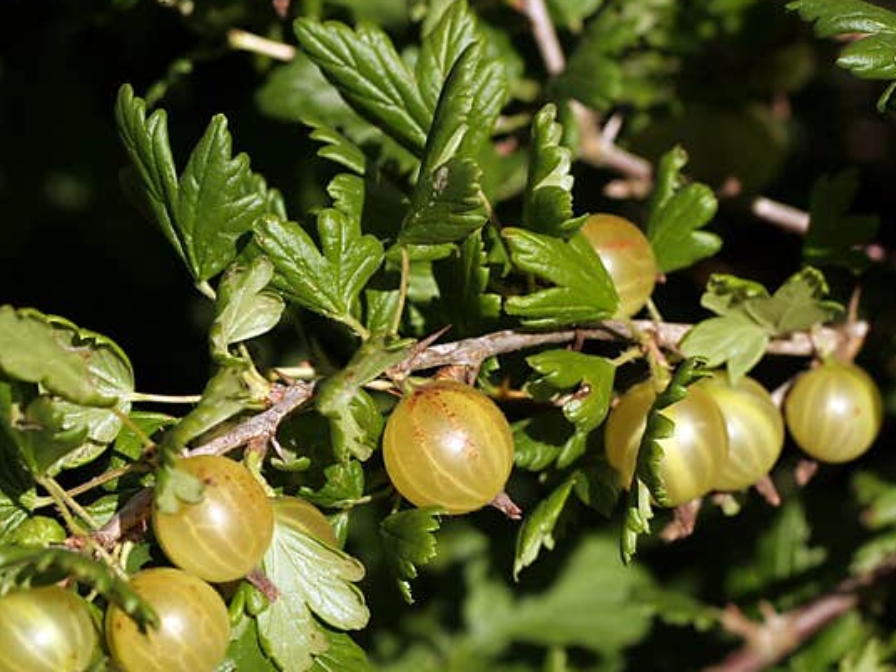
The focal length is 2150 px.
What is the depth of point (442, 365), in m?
0.297
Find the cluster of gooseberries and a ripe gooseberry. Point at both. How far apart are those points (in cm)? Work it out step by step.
Cluster of gooseberries: at (174, 595), depth: about 27.3 cm
Ripe gooseberry: at (448, 448), depth: about 28.2 cm
Difference across the image: about 4.0 cm
Depth difference = 28.2 - 27.3 = 0.9 cm
Straight-line distance = sqrt(difference across the image^2 + depth difference^2) = sqrt(4.0^2 + 0.9^2) = 4.1 cm
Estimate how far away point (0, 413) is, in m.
0.280
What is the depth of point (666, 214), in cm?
33.2
